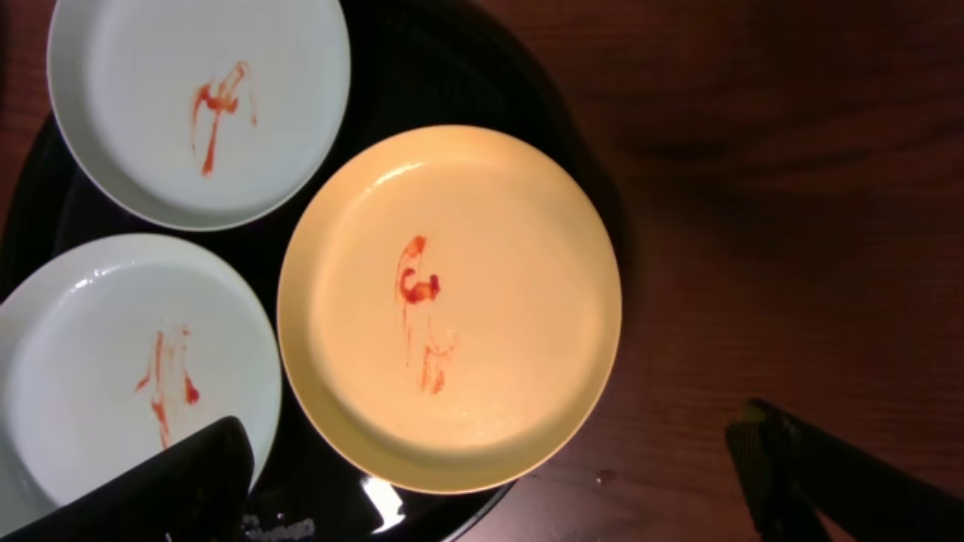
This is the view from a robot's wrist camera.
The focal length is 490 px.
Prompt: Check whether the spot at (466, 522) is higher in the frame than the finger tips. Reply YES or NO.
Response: NO

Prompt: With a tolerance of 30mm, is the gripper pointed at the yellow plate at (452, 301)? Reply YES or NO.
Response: NO

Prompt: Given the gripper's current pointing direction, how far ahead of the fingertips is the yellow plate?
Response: 159mm

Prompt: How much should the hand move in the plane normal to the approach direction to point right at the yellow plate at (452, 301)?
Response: 14mm to the left; 54mm down

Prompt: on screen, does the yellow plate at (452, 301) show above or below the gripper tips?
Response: above

